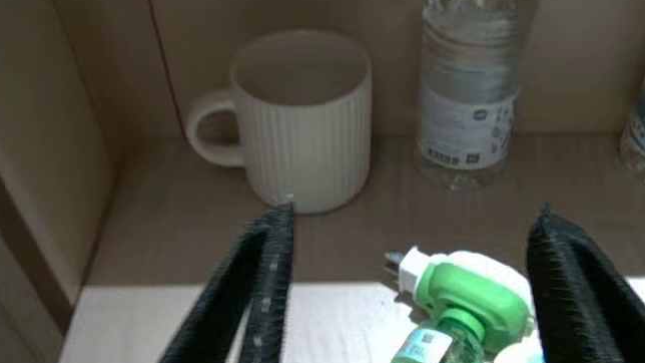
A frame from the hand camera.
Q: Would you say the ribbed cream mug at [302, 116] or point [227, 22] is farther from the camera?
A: The farther one is point [227, 22].
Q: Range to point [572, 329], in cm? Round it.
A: Maybe 8 cm.
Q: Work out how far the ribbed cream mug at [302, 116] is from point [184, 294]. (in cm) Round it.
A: roughly 13 cm
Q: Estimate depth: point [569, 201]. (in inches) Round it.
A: Its depth is about 18 in.
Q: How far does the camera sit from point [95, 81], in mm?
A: That's 456 mm.
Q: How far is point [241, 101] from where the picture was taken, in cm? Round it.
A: 41 cm or so.
